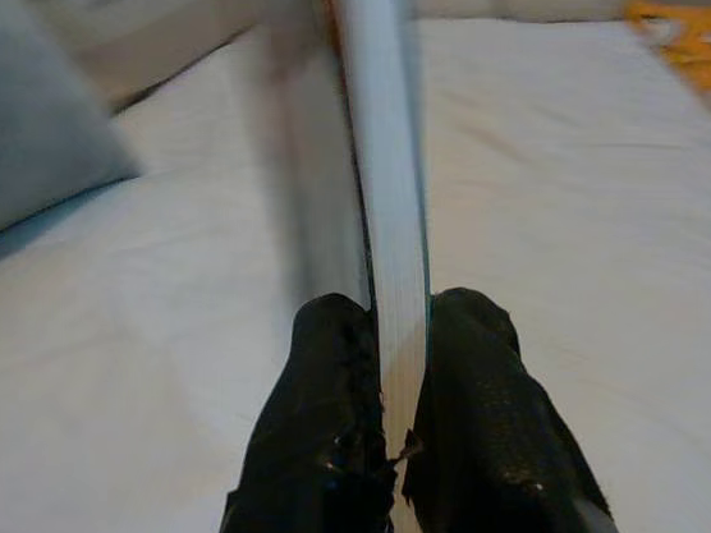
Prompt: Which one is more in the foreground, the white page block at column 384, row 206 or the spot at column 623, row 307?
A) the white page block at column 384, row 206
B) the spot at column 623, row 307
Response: A)

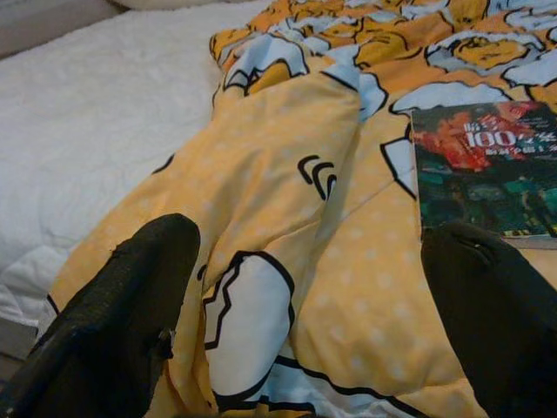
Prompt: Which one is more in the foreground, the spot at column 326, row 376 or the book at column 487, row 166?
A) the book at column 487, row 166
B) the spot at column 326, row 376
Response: B)

